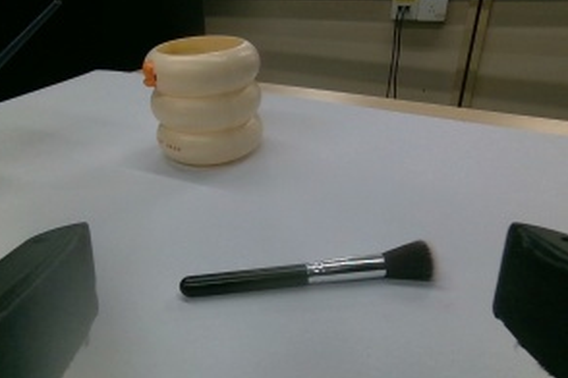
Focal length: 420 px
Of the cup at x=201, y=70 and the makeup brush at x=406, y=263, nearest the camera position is the makeup brush.
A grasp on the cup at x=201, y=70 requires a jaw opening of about 10 centimetres.
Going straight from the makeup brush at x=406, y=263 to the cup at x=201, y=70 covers 21 centimetres.
